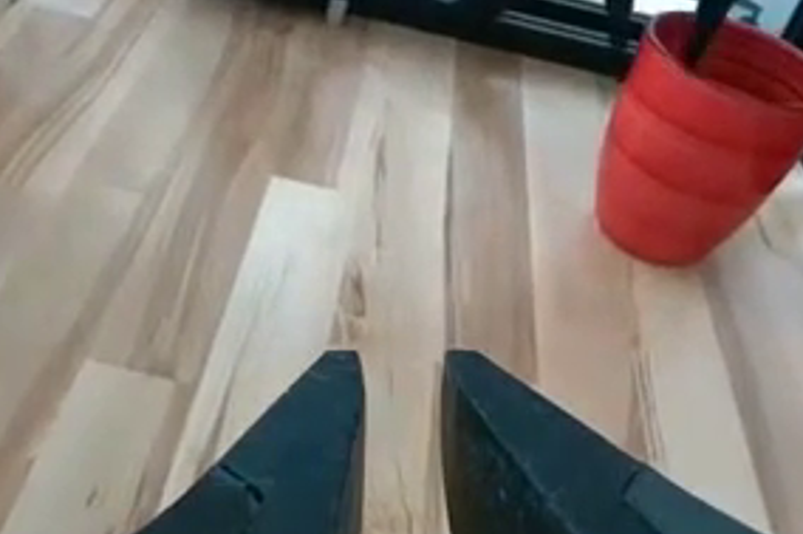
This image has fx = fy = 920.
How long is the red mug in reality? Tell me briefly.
About 4.9 inches, I think.
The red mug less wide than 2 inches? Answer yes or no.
no
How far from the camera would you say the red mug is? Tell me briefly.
Looks like 16.0 inches.
